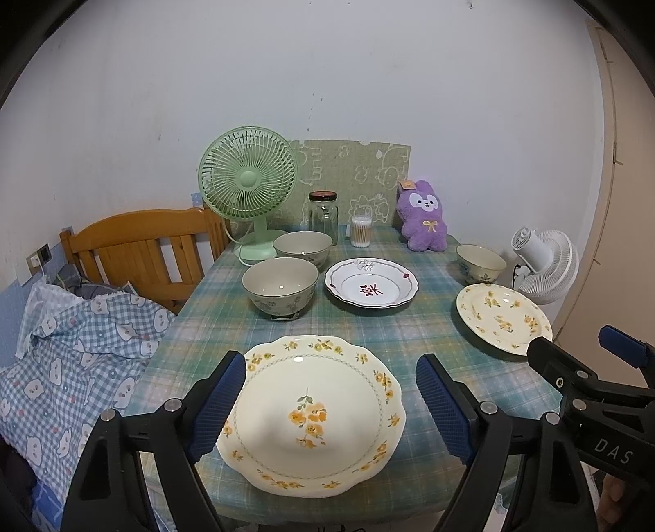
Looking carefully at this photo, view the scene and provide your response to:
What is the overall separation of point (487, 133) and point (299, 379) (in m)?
0.886

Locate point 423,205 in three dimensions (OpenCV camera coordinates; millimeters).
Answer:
(257, -222, 639)

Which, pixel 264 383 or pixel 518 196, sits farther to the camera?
pixel 518 196

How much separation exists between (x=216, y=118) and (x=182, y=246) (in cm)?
44.1

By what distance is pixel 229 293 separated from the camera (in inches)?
19.01

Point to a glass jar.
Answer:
(324, 217)

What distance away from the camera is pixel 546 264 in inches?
24.59

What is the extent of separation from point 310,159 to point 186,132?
41.2 cm

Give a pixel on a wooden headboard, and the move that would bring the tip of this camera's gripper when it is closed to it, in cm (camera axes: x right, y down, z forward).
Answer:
(135,246), offset (-73.7, -18.5, 60.5)

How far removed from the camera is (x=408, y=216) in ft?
2.162

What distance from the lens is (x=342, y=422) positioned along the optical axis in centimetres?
25.4

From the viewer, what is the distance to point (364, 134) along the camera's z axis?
62.6cm

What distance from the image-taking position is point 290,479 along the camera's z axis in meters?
0.185

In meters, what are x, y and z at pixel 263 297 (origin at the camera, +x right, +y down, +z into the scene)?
(-0.097, 0.017, 0.354)

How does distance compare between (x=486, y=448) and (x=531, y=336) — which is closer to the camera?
(x=486, y=448)

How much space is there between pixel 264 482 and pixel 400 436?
138mm

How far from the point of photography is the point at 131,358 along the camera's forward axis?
53.7 centimetres

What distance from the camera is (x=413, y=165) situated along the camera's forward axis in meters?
0.674

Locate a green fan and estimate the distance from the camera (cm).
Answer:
[248,184], 46.2 cm

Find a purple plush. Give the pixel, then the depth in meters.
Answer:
(424, 223), 0.633 meters

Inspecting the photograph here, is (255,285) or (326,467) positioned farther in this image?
(255,285)
